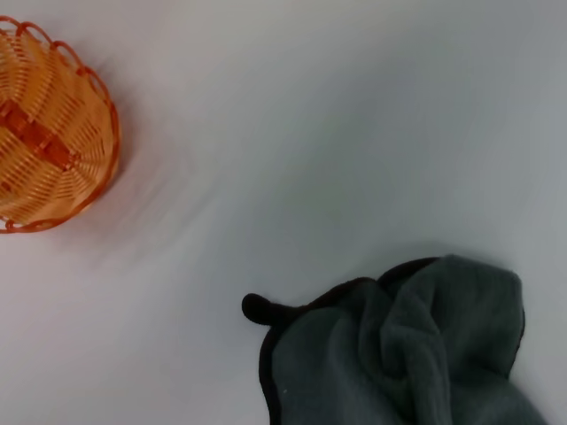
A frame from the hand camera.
**How far does the camera sit from pixel x=337, y=151?**
331mm

**I want to know how far pixel x=310, y=351 is from the camera.**
304mm

**From the camera, how far is pixel x=516, y=151?**
327mm

